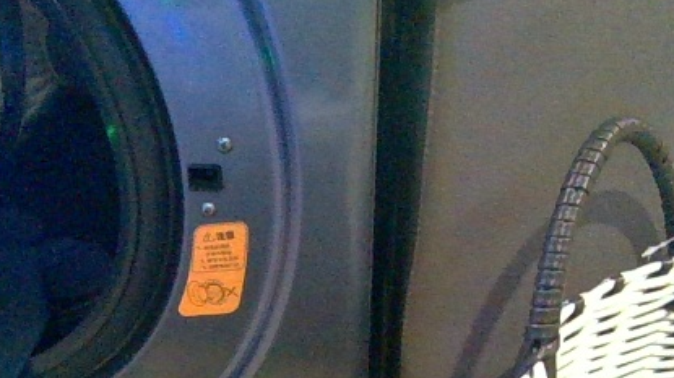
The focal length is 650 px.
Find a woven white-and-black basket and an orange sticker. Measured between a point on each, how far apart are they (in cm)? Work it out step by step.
Woven white-and-black basket: pixel (647, 362), depth ≈ 35.8 cm
Orange sticker: pixel (215, 270), depth ≈ 37.2 cm
Difference across the image ≈ 24.8 cm
Depth difference = 37.2 - 35.8 = 1.4 cm
Distance = sqrt(difference across the image^2 + depth difference^2) = sqrt(24.8^2 + 1.4^2) = 24.8 cm
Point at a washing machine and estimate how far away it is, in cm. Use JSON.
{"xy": [285, 214], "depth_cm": 35.1}
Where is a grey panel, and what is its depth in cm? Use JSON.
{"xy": [530, 85], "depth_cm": 32.0}
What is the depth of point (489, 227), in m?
0.362
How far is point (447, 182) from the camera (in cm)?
35.2
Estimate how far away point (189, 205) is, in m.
0.352
